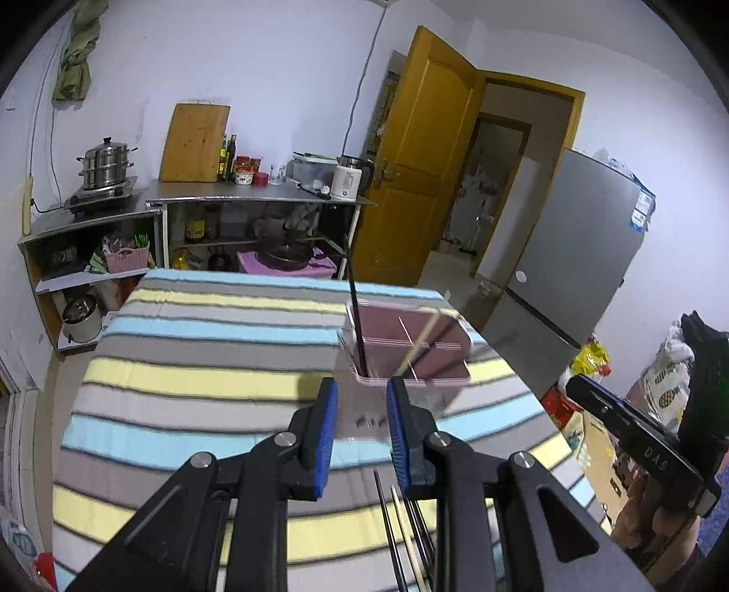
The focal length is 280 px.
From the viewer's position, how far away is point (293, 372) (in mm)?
385

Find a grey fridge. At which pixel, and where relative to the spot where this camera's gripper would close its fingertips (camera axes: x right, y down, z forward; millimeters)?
(583, 246), offset (947, -317, 754)

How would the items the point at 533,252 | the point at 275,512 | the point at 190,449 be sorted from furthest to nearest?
1. the point at 533,252
2. the point at 190,449
3. the point at 275,512

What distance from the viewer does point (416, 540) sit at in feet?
0.732

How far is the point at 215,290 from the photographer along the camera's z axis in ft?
1.669

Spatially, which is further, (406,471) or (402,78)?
(402,78)

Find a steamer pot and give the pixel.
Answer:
(106, 166)

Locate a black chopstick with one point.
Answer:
[355,310]

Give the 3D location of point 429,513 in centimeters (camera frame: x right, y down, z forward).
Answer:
(7.9, 22.9, 25.4)

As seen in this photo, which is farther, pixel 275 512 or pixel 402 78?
pixel 402 78

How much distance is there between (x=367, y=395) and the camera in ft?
0.909

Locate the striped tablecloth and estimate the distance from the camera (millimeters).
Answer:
[204, 383], 319 millimeters

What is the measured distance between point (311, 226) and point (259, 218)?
336 millimetres

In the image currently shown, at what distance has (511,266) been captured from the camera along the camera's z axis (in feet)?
9.105

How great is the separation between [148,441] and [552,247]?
1.410 meters

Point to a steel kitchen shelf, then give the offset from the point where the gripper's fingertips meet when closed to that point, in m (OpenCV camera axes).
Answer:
(254, 198), offset (-0.462, -0.536, 0.964)

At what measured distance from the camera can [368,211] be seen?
1.647m

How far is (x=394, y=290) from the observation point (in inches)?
28.10

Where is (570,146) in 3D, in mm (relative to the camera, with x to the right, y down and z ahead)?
(1294, -1027, 1131)

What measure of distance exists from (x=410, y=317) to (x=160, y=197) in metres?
1.119

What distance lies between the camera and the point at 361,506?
24.9 cm

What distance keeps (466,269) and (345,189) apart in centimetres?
242.8

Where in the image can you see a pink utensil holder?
(410, 337)
